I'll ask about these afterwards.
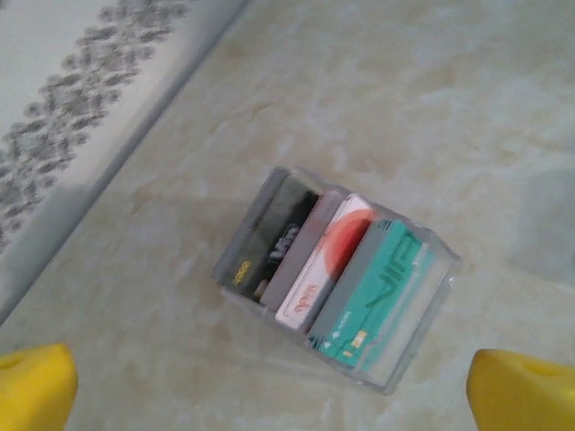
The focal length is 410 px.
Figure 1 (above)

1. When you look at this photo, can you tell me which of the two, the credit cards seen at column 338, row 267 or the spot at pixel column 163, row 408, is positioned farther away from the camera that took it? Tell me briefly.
the spot at pixel column 163, row 408
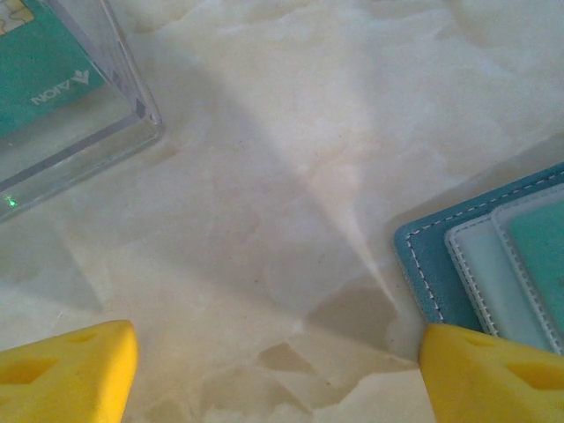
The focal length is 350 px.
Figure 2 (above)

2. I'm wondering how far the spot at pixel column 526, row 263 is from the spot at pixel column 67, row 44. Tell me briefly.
Looks like 13.2 cm.
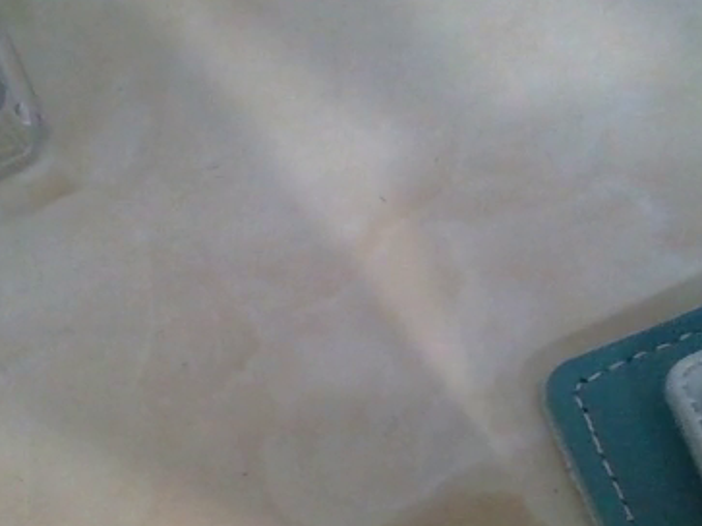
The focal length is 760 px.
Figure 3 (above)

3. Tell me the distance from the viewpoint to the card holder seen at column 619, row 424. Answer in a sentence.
It's about 9.4 cm away.
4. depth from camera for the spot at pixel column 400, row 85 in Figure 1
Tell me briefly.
34.9 cm.
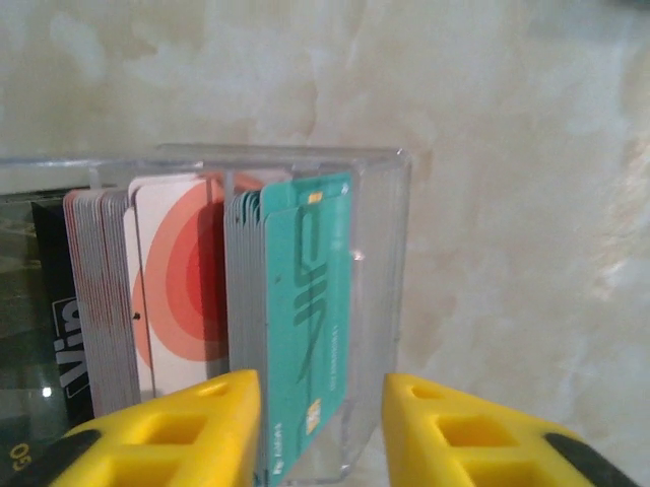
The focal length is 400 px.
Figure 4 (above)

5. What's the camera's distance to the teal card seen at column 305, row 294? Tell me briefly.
Depth: 11.8 cm.
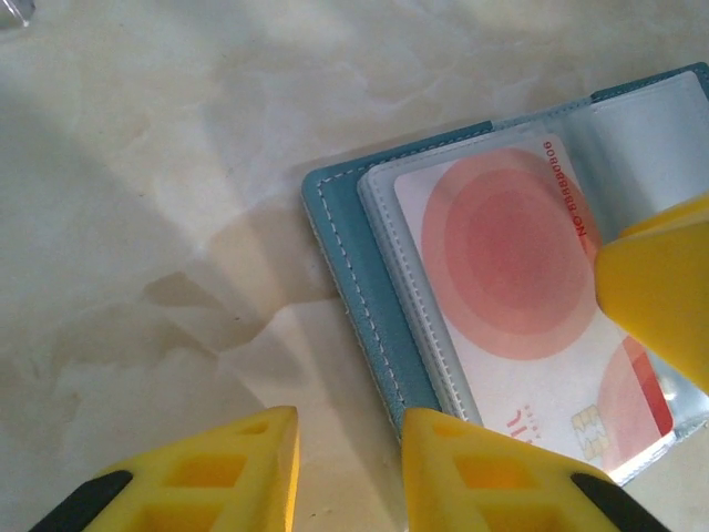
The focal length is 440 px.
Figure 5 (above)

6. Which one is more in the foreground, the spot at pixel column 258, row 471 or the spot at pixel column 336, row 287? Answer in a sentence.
The spot at pixel column 258, row 471 sits closer.
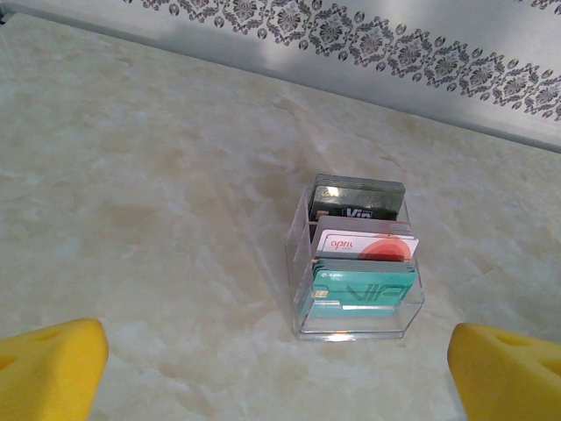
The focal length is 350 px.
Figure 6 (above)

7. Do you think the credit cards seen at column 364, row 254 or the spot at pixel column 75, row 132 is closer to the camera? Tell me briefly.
The credit cards seen at column 364, row 254.
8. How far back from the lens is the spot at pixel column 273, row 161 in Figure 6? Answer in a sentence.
Its depth is about 40.2 cm.
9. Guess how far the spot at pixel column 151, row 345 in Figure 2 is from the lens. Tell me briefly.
About 10.0 cm from the camera.
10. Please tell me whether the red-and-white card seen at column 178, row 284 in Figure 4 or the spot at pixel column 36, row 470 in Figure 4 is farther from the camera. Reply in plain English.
Looks like the red-and-white card seen at column 178, row 284 in Figure 4.
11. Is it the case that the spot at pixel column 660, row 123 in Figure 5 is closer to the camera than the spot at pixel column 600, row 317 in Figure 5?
No.
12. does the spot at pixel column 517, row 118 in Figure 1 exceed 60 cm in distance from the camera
No.
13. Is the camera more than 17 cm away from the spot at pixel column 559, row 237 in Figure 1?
Yes.
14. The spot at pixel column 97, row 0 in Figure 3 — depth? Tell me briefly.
Around 11.2 cm.
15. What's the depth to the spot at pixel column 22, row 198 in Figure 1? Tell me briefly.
Depth: 41.9 cm.
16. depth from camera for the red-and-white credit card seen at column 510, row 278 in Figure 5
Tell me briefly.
Somewhere near 10.7 cm.
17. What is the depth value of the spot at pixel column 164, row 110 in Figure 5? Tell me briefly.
Roughly 10.0 cm.
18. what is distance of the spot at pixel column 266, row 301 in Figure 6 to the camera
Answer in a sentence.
It's 30.5 cm away.
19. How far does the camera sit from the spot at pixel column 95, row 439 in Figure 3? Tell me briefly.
Close to 9.8 cm.
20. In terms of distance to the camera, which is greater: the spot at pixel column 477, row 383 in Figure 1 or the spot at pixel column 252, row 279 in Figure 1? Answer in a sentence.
That would be the spot at pixel column 252, row 279 in Figure 1.
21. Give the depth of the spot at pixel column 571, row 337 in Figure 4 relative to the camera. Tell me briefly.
15.5 cm from the camera.
